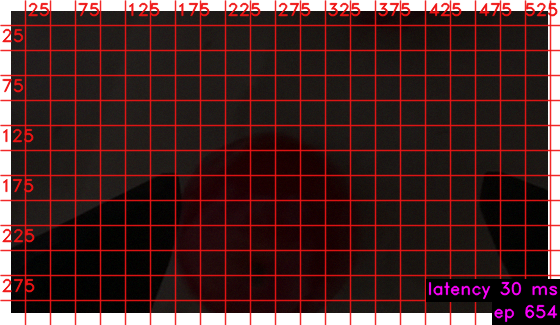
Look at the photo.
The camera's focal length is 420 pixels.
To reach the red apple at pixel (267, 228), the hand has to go left.
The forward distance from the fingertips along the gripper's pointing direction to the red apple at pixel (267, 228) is 3.6 centimetres.
